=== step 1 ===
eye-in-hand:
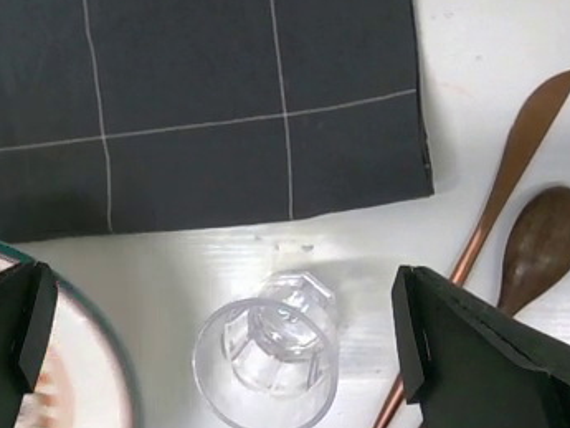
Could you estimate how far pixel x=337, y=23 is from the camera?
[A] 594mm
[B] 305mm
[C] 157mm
B
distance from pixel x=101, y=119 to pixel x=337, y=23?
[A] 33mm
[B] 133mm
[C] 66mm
B
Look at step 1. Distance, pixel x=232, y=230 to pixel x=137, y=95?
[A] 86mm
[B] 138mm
A
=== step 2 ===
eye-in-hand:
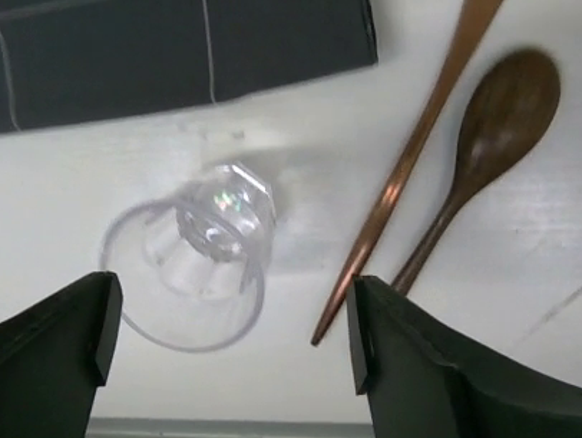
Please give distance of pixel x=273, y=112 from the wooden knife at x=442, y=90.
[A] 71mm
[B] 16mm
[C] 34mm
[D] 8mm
A
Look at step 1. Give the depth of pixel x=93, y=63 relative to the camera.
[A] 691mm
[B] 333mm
B
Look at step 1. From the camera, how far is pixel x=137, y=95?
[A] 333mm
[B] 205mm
A
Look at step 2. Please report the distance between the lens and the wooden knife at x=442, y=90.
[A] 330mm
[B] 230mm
B
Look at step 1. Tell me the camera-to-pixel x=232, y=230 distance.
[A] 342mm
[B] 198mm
A
